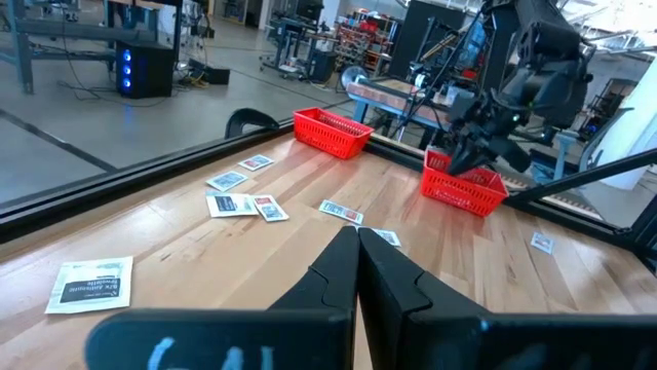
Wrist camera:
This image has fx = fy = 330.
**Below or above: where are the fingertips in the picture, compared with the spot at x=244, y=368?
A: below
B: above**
B

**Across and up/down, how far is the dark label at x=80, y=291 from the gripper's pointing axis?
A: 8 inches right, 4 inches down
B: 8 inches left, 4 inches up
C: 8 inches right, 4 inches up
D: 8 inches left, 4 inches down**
D

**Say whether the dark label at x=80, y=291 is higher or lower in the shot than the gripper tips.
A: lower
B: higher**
A

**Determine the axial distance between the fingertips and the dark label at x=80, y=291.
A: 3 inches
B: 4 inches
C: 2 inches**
B

